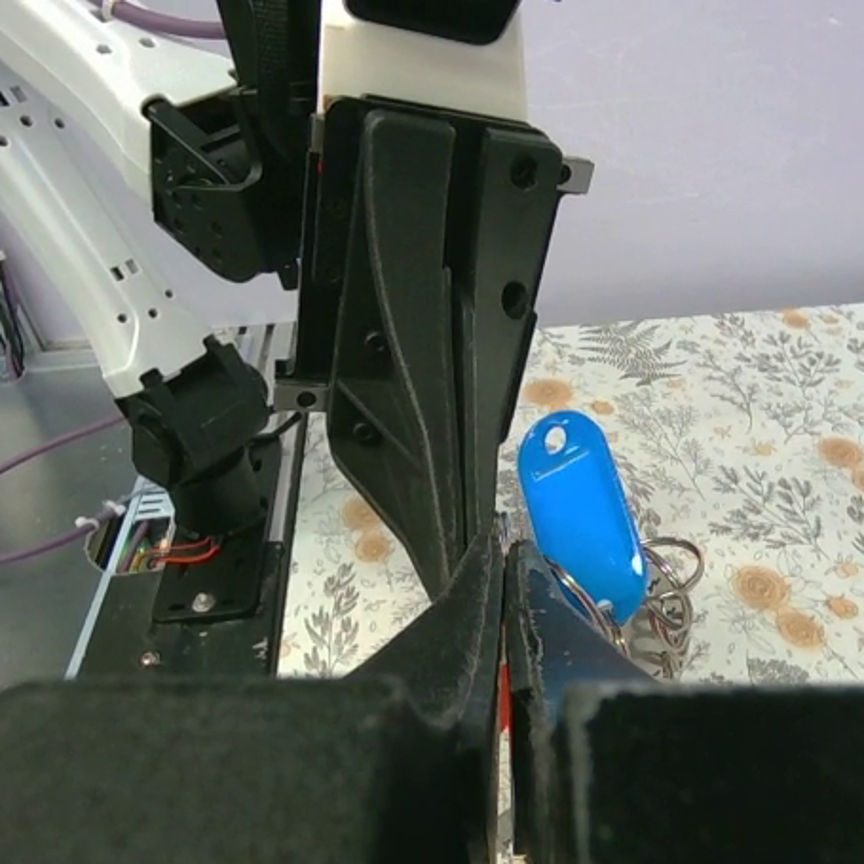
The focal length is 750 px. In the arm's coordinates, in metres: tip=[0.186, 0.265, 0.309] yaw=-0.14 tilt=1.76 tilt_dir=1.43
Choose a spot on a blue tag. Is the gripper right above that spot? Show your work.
Blue tag: at (585, 530)
Going straight down, the gripper lands: below the picture
Offset right in the picture ≈ 0.017 m
Offset up in the picture ≈ 0.004 m
Picture right, in the arm's axes = (cos(yaw), sin(yaw)) = (cos(-0.14), sin(-0.14)) = (0.990, -0.140)
Picture up, in the arm's axes = (-sin(yaw), cos(yaw)) = (0.140, 0.990)
Move = offset right · picture right + offset up · picture up = 0.017 · (0.990, -0.140) + 0.004 · (0.140, 0.990) = (0.017, 0.002) m
New position = tip + move = (0.186, 0.265) + (0.017, 0.002) = (0.203, 0.267) m
Length of the move = √(0.017² + 0.002²) = 0.017 m
Lined up (within 0.02 m)? 0.017 < 0.02, so yes
